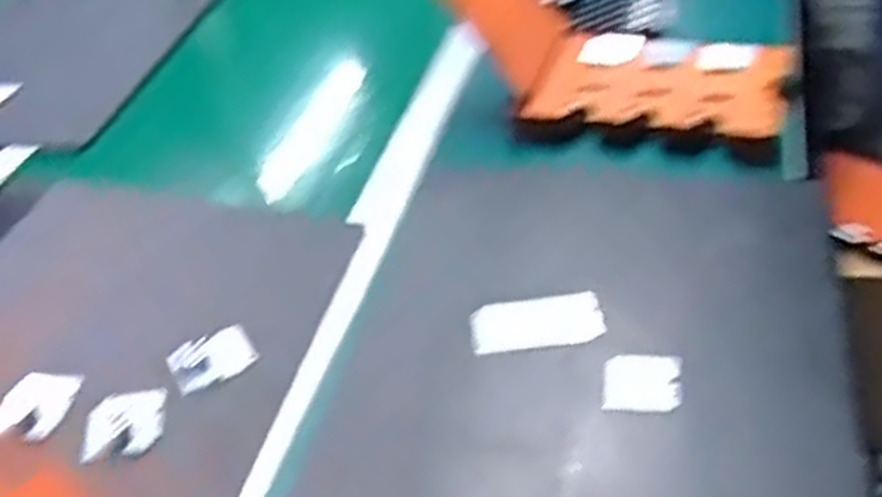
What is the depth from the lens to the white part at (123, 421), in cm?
68.5
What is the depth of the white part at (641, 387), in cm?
67.9
